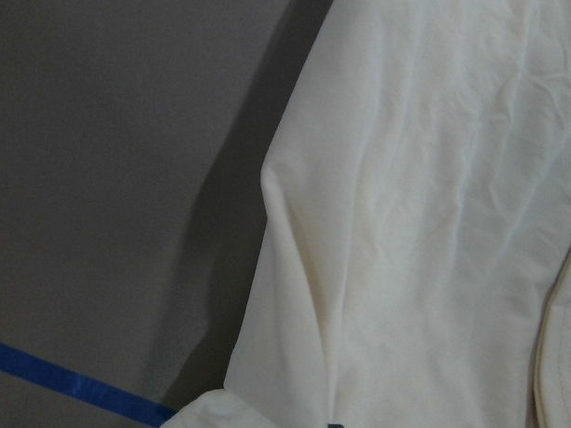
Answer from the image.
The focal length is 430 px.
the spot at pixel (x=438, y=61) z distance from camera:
23.1 centimetres.
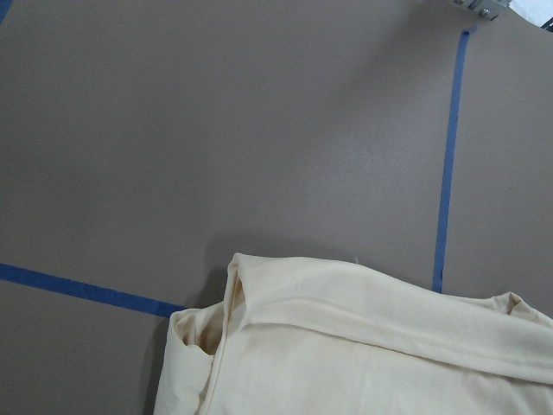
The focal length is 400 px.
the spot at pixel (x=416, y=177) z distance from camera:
37.2 centimetres.
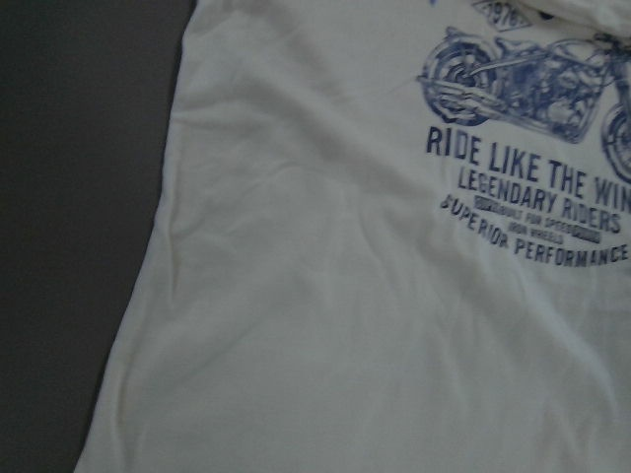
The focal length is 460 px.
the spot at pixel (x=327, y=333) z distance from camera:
23.6 centimetres.
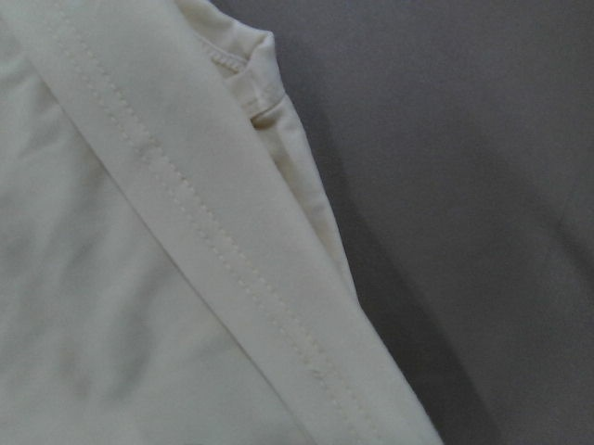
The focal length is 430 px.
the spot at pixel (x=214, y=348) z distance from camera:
14.8 centimetres.
